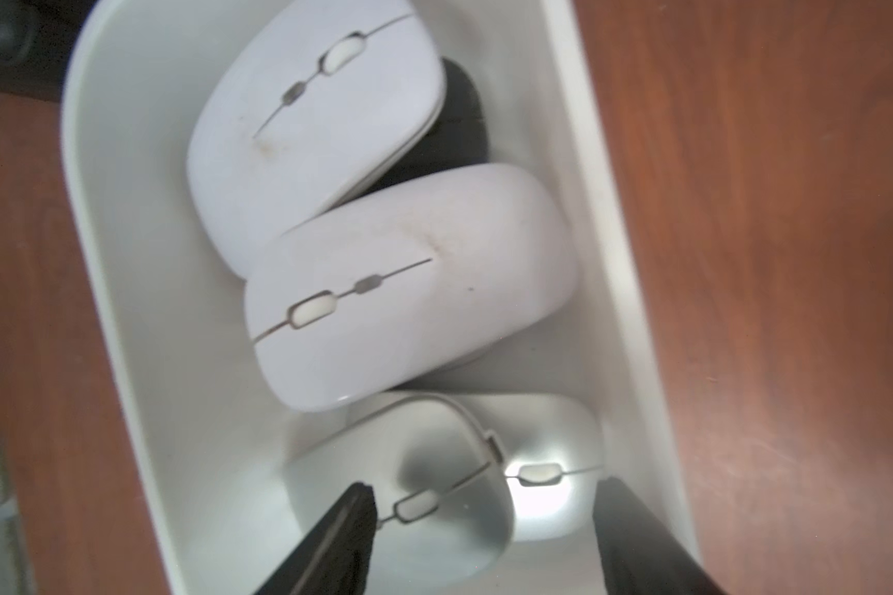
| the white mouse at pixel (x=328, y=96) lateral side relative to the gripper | left |
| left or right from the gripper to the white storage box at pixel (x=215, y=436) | left |
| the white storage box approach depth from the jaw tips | 3.5 centimeters |
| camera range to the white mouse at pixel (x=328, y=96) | 10.6 centimeters |
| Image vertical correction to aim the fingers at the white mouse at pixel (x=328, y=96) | up |
